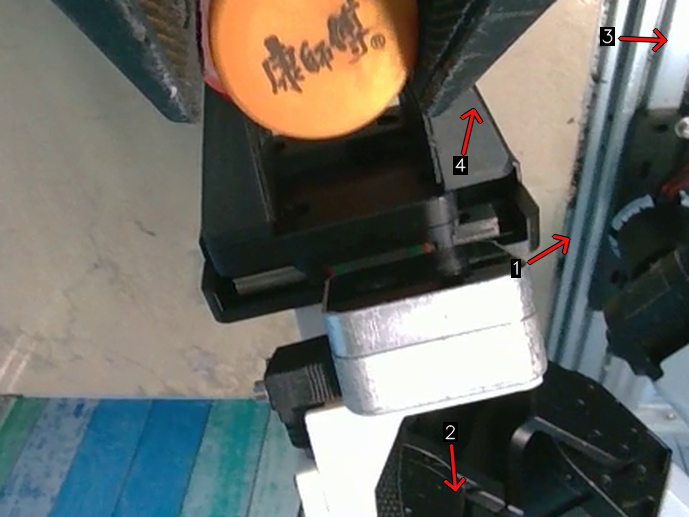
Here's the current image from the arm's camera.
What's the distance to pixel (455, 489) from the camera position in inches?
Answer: 8 inches
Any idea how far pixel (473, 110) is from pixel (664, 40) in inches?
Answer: 13 inches
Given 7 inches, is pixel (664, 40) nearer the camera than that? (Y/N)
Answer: N
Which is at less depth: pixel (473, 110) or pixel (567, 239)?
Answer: pixel (473, 110)
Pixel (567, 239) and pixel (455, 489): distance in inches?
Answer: 15 inches
